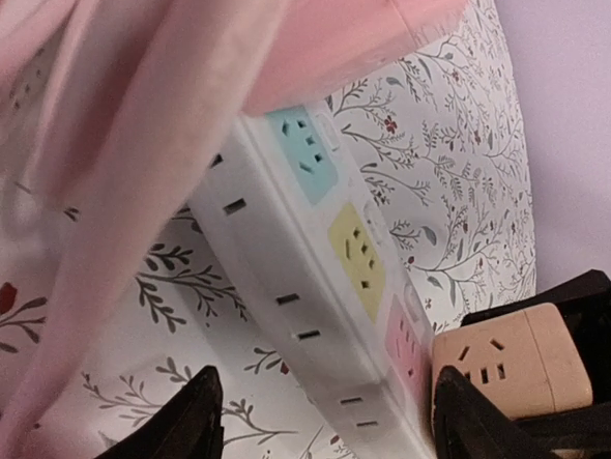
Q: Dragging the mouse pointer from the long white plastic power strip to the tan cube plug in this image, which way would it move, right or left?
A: right
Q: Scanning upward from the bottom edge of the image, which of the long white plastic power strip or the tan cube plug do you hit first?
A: the tan cube plug
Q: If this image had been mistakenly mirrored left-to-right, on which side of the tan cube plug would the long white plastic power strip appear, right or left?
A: right
